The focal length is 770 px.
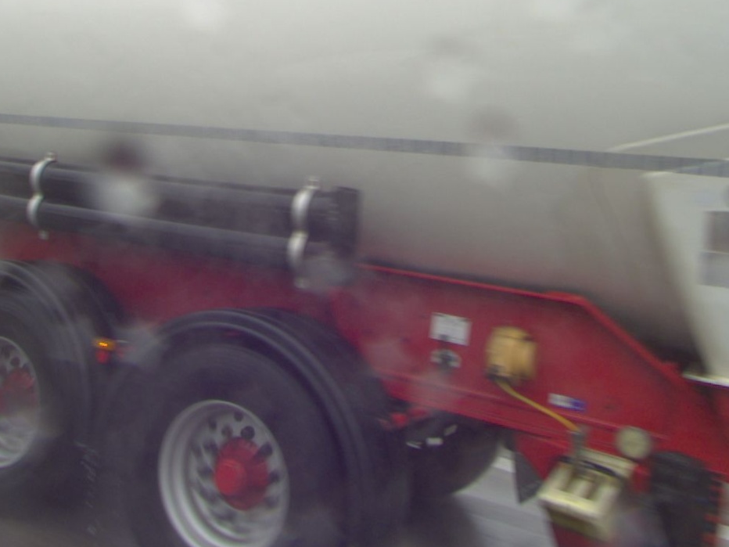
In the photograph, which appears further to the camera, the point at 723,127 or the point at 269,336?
the point at 269,336

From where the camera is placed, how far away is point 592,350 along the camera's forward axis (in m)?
2.83

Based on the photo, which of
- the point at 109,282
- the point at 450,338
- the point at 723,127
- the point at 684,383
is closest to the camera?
the point at 723,127

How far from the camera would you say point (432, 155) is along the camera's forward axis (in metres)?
2.73

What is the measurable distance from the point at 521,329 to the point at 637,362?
0.39 meters

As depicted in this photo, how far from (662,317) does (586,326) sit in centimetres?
25

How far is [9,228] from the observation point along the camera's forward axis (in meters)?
3.85

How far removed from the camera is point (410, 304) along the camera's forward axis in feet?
9.83

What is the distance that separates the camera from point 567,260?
271 centimetres

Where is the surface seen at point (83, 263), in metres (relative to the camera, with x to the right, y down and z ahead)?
(-1.42, -0.05, 3.78)

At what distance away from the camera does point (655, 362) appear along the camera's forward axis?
2726mm

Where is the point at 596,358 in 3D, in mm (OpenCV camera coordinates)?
(801, 279, 2844)

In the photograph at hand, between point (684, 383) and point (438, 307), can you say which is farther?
point (438, 307)

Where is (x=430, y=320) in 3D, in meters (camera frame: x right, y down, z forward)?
(0.24, 0.17, 2.95)

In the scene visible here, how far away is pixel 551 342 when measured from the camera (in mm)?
2869

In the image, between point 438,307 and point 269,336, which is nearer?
point 438,307

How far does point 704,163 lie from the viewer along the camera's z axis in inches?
91.9

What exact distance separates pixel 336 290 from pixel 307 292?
0.18 metres

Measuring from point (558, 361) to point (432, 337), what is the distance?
0.47 metres

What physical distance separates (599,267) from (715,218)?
387 mm

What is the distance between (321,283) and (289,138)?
0.59m

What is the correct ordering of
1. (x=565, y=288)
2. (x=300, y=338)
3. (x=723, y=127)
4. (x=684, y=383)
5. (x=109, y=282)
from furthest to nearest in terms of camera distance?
(x=109, y=282)
(x=300, y=338)
(x=565, y=288)
(x=684, y=383)
(x=723, y=127)

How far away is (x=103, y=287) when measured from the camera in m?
3.75
